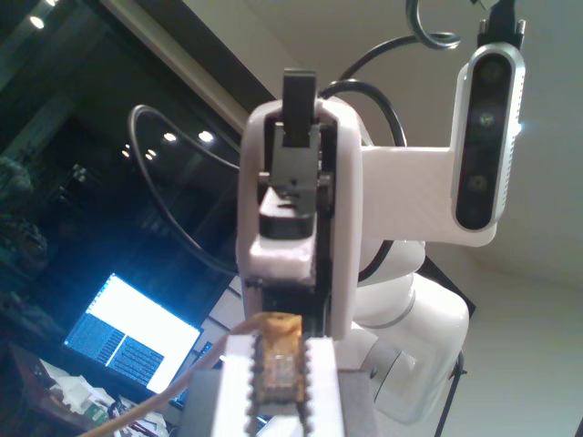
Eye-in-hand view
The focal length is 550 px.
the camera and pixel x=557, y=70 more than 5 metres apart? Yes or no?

no

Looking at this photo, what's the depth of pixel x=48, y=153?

about 3.05 metres

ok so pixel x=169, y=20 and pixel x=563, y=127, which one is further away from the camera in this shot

pixel x=169, y=20

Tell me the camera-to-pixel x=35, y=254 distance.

about 3.04 metres

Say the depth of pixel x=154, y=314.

about 2.21 metres

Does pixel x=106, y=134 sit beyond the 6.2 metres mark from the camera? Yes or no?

no

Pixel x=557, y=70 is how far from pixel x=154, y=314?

about 1.82 metres

